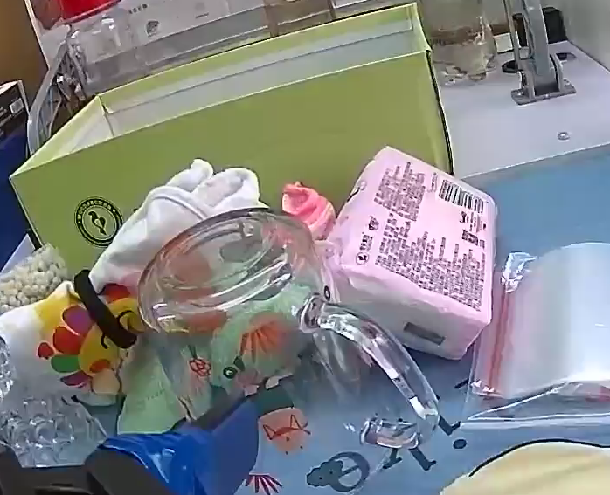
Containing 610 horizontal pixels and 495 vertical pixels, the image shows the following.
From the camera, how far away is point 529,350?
0.259 meters

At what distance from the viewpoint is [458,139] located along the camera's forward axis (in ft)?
1.448

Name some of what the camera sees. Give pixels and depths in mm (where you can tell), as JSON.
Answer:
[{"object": "pink soft pack", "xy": [416, 253], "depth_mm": 281}, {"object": "glass mug", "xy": [276, 340]}, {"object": "clear zip bag", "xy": [564, 332]}]

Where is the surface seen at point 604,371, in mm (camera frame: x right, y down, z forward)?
(115, 50, 232)

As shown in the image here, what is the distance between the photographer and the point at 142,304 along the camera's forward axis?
222 millimetres

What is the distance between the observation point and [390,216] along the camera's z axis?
11.56 inches

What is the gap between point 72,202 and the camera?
0.400m

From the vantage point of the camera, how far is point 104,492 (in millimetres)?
80

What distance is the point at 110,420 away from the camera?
0.309 metres

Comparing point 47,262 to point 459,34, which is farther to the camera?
point 459,34

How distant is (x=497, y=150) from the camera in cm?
41.1

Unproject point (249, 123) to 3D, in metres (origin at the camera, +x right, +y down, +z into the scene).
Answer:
(-0.032, -0.069, 0.361)

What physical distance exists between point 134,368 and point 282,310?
0.445 ft

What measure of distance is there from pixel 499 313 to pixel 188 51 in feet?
1.373

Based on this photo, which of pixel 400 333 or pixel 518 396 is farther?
pixel 400 333

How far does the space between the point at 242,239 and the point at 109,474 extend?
0.149 metres

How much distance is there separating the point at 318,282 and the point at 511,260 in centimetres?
14.1

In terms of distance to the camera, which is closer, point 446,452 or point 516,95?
point 446,452
